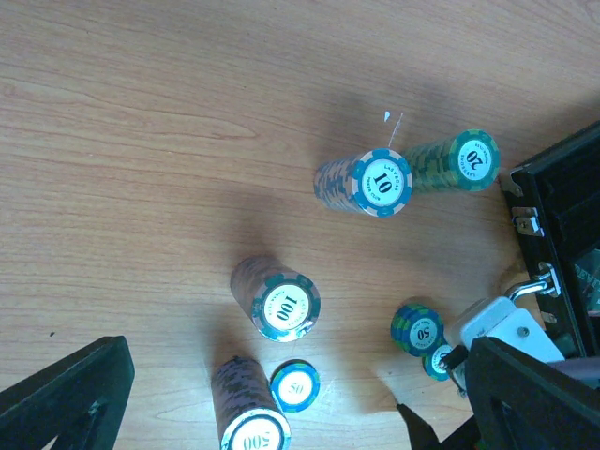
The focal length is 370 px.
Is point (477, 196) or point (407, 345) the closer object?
point (407, 345)

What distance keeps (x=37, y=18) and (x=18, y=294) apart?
165mm

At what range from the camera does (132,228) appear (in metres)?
0.238

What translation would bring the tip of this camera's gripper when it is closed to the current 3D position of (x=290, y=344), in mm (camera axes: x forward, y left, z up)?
(182, 6, -54)

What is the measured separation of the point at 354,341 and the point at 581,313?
0.667ft

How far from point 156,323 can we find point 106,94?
0.498ft

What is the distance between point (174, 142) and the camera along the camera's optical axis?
0.242 m

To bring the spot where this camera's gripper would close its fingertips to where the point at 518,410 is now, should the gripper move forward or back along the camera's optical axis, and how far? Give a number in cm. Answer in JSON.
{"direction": "back", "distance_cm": 2.2}

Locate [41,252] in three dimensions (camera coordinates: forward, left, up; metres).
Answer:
(0.223, 0.157, -0.016)

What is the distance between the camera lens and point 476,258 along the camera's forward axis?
1.060 ft

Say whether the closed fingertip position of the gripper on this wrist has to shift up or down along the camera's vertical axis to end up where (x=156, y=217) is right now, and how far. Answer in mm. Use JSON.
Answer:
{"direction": "up", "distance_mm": 41}

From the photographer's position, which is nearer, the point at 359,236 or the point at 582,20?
the point at 359,236

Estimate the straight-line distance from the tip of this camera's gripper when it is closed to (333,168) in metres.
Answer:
0.166

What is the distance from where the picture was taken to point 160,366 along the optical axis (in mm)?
249

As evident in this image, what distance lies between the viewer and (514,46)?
12.48 inches

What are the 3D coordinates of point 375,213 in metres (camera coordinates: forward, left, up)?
(0.214, -0.046, 0.008)

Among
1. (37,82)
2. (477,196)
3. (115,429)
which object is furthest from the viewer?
(477,196)

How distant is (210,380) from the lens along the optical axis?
260 millimetres

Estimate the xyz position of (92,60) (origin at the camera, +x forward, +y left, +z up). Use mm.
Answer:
(224, 126, 103)

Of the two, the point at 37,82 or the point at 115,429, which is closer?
the point at 115,429

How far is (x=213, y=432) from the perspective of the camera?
0.264 m

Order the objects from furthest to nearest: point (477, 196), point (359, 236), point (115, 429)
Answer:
1. point (477, 196)
2. point (359, 236)
3. point (115, 429)

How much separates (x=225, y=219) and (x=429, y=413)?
0.811 feet

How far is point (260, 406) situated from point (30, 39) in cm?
25.1

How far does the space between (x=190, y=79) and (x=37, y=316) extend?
179 mm

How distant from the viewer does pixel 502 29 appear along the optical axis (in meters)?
0.312

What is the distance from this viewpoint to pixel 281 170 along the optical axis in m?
0.265
